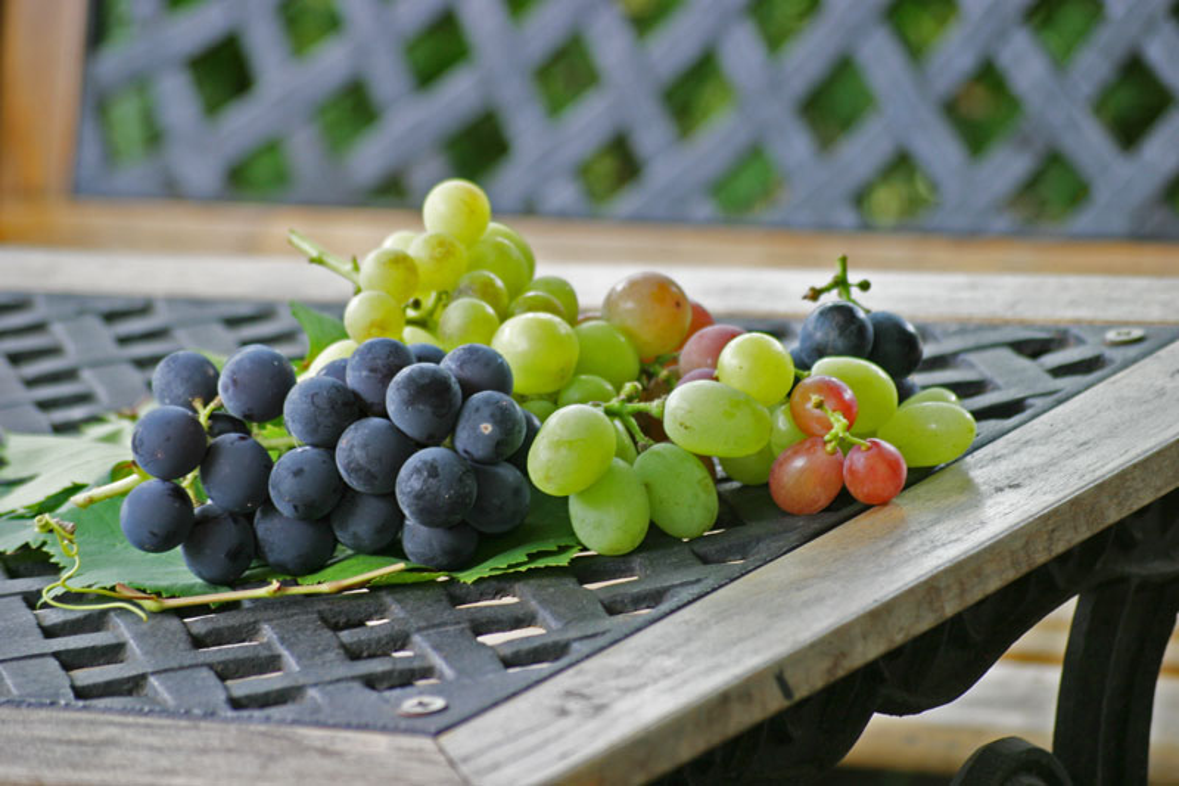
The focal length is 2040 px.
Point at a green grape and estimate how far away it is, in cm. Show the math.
Pixel: (715, 419)
Opposite edges: (663, 407), (768, 432)
Apparent size = √((768 - 663)² + (432 - 407)²) = 108 px
Physical size ≈ 2.5 cm
Depth = focal length · physical size / apparent size = 2040 · 2.5 / 108 = 47.2 cm
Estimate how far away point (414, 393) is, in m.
0.452
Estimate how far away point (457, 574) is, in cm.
46.5
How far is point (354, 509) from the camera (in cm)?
46.6
